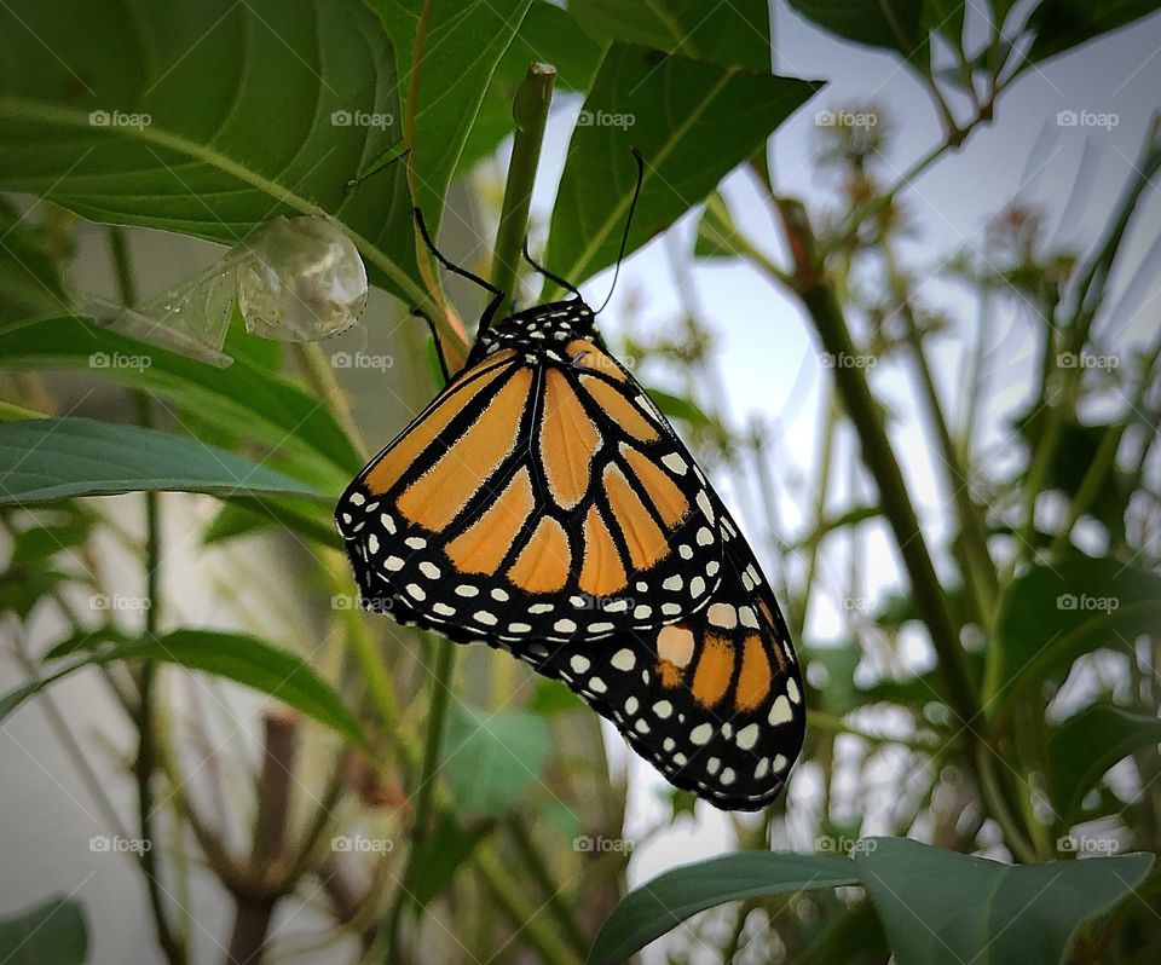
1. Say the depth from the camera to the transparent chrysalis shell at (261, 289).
About 111 millimeters from the camera.
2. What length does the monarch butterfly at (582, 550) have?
I'd say 72 millimeters.
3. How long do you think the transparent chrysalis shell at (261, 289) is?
27 millimeters end to end.
